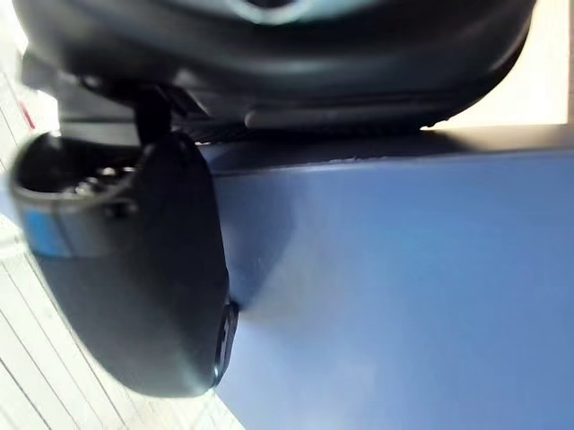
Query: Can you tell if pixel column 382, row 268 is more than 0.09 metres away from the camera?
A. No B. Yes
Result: A. No
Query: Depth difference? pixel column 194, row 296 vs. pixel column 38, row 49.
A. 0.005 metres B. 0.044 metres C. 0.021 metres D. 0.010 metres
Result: C. 0.021 metres
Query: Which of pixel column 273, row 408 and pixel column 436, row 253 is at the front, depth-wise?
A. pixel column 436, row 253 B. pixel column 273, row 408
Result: A. pixel column 436, row 253
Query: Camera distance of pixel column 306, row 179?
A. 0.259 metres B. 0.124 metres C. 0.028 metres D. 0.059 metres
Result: D. 0.059 metres
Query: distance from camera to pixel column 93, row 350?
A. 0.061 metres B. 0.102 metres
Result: A. 0.061 metres
